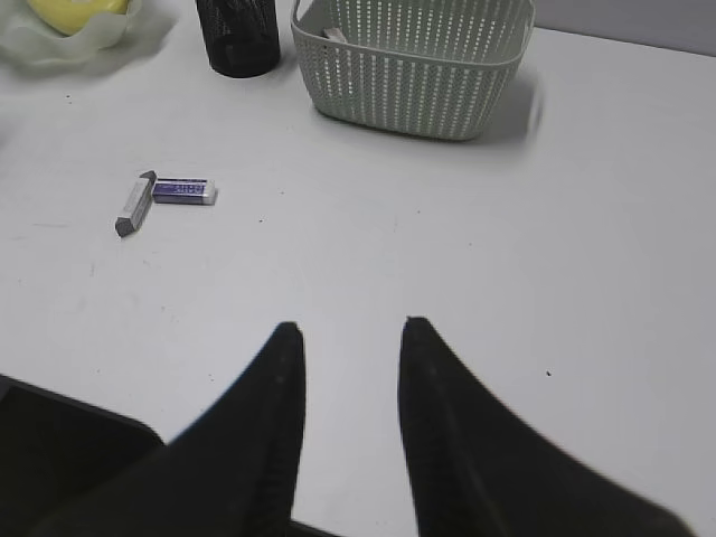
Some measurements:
1. Let me know the depth of the spot at (450, 387). Give it in inches. No need to be exact.
About 4 inches.
2. So how far away from us is the spot at (592, 292) in this picture in inches? No need to be exact.
It's 16 inches away.
3. What distance separates the spot at (398, 120) from the camera in inches? No need to be exact.
20 inches or so.
